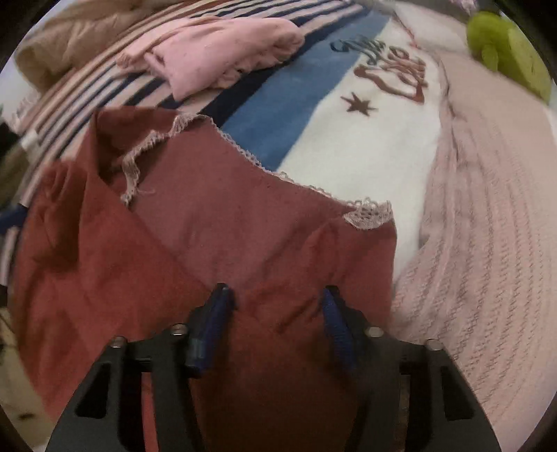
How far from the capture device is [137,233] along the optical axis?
11.3cm

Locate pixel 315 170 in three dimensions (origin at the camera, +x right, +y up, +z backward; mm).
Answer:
(29, 45, -141)

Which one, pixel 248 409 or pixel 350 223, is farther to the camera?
pixel 350 223

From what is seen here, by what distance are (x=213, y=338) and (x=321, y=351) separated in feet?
0.177

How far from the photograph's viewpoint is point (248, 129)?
0.500 ft

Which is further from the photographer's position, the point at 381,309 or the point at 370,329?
the point at 381,309

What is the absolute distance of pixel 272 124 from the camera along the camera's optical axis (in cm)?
15.4

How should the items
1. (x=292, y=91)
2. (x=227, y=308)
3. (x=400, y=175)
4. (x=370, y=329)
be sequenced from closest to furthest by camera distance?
(x=370, y=329)
(x=227, y=308)
(x=400, y=175)
(x=292, y=91)

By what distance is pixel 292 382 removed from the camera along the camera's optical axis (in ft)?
0.276

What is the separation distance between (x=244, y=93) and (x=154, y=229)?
145 mm

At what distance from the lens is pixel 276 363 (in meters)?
0.089

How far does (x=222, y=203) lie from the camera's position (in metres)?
0.129

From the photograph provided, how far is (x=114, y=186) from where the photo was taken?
134mm

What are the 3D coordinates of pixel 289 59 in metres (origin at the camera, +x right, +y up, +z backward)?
(0.020, 0.211, -0.191)

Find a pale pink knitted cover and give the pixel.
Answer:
(487,226)

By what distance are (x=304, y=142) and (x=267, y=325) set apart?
12.7cm

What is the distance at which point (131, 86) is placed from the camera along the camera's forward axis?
7.13 inches

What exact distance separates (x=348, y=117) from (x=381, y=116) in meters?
0.038
